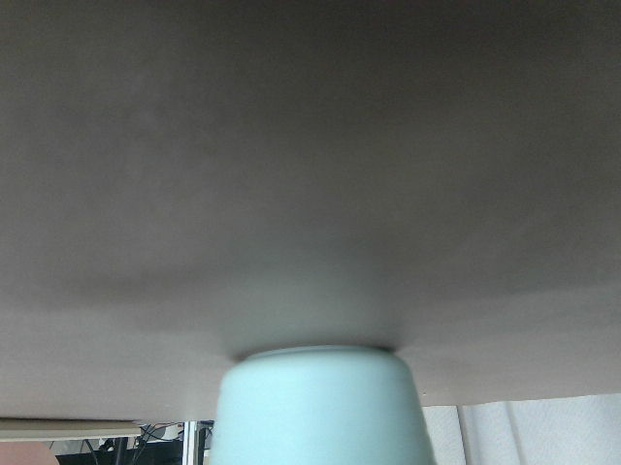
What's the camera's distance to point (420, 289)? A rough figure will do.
~7 cm.
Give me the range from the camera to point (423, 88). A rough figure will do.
~3 cm.
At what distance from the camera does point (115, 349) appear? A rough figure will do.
~11 cm.
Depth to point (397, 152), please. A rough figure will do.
~4 cm.
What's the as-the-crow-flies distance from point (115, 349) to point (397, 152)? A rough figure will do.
~9 cm.
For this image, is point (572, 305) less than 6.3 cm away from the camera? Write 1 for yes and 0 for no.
0
